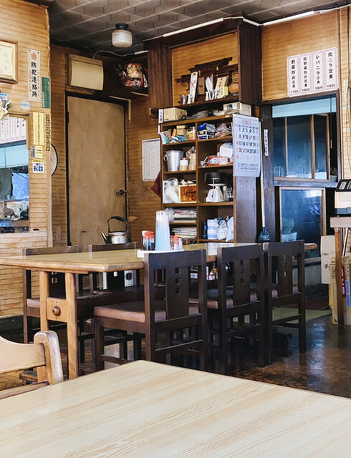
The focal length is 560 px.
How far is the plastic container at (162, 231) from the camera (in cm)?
371.7
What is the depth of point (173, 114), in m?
6.707
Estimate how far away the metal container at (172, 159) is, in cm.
672.7
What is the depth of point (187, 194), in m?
6.598
